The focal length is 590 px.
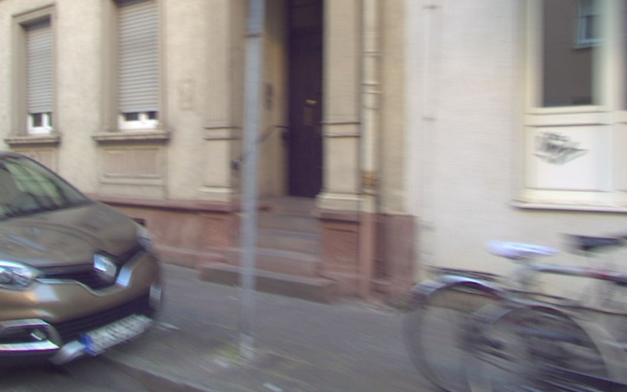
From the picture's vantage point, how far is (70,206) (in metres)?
4.44

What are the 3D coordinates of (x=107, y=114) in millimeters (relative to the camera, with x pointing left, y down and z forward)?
(2973, -1136, 8136)

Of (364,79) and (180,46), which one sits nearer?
(364,79)

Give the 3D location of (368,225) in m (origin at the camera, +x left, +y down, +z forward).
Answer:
(-0.51, 0.28, 5.92)

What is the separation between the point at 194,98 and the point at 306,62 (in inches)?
60.4

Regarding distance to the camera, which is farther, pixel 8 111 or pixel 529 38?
pixel 8 111

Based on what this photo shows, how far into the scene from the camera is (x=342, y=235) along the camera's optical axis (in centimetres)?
610

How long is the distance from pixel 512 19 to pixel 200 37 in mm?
3584

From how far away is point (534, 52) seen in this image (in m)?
5.32

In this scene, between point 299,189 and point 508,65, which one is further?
point 299,189

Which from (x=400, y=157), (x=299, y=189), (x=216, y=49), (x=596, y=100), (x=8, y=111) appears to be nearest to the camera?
(x=596, y=100)

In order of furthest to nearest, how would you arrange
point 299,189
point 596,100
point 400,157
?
point 299,189, point 400,157, point 596,100

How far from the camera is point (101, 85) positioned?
8.13m

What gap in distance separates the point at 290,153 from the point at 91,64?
3.24 m

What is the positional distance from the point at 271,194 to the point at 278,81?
56.3 inches

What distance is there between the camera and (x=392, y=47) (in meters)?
5.82

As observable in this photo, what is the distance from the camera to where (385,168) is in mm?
5956

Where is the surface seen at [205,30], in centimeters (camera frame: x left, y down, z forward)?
(131, -197, 702)

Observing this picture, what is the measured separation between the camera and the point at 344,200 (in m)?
6.05

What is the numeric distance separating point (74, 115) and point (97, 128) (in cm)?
62

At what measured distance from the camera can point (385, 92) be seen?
5890 mm

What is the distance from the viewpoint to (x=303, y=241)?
658 centimetres

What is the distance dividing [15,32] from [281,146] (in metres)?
5.41
